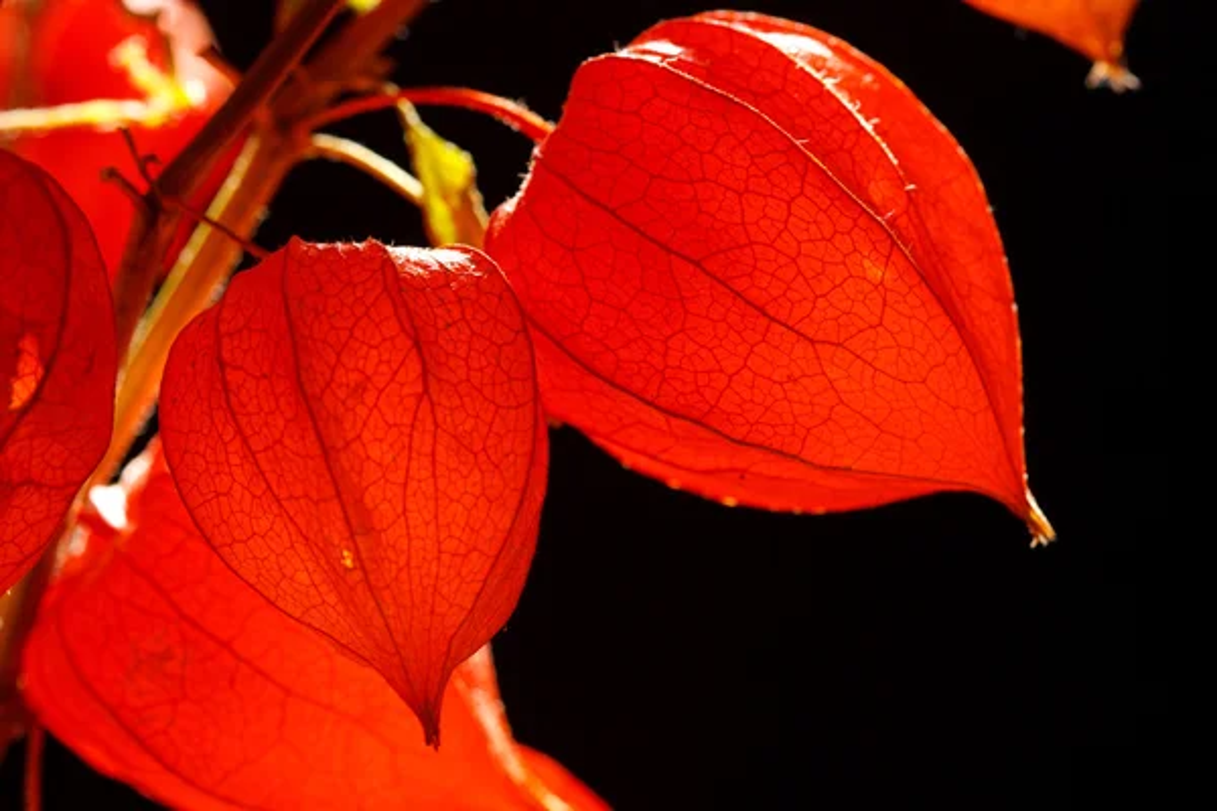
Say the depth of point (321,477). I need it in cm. Maybe 16.3 cm.
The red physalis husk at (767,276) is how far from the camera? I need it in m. Estimated at 0.172 m.
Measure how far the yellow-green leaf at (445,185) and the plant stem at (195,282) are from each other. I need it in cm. Roughly 2.5 cm in a straight line.
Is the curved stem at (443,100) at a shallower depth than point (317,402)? No.
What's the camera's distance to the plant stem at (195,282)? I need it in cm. Somewhere near 20.7 cm.
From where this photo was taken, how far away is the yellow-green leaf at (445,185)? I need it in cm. 21.1 cm, roughly.
